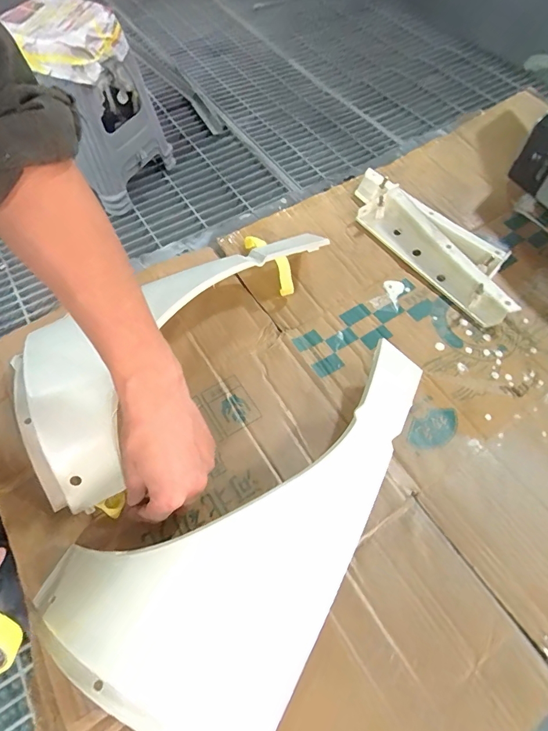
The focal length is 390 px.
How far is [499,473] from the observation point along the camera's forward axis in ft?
1.35

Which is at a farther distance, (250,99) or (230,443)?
(250,99)

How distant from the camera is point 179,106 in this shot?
1.89 m

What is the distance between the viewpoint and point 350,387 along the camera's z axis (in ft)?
1.50

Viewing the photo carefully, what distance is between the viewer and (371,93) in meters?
2.07

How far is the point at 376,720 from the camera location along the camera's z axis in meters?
0.31

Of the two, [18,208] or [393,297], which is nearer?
[18,208]

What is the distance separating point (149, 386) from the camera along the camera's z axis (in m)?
0.30

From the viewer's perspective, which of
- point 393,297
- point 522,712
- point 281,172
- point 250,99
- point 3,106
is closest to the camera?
point 3,106

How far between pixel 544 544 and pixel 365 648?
19.8cm

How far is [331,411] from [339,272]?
0.695 ft

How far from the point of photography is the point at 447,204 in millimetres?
612

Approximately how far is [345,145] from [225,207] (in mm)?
802

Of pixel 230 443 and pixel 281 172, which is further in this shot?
pixel 281 172

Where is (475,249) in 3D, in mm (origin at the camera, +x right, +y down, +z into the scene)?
(272, -156, 531)

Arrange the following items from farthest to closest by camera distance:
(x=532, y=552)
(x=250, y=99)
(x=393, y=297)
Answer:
(x=250, y=99)
(x=393, y=297)
(x=532, y=552)

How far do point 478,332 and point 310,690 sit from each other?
421mm

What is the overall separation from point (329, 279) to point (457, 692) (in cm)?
44.7

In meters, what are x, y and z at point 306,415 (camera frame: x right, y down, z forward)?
(0.036, 0.055, 0.436)

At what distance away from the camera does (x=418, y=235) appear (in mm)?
546

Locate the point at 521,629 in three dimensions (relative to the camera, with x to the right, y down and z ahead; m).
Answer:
(0.217, 0.231, 0.345)

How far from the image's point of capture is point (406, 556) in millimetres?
368

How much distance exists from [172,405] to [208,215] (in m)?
1.40
